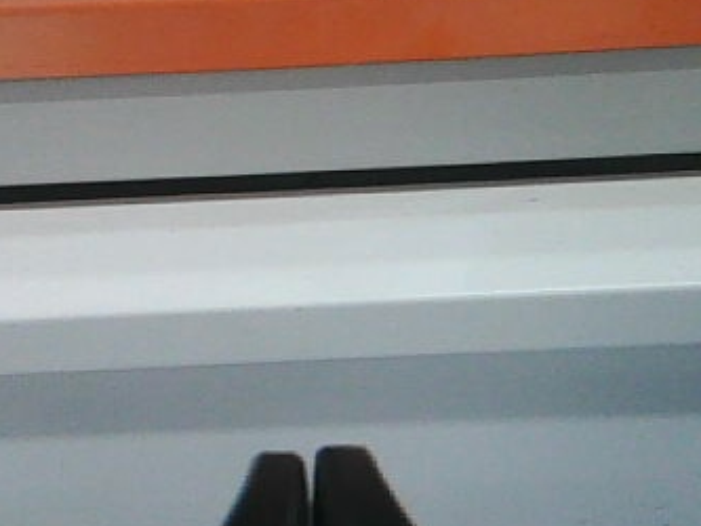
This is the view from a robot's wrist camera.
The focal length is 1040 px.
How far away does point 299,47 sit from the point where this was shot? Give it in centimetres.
roughly 29.3 cm
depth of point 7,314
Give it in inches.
roughly 11.2 in
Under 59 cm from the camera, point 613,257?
yes
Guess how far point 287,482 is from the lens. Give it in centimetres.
roughly 10.5 cm
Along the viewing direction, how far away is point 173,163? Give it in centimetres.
roughly 33.0 cm
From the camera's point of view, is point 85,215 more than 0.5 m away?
no
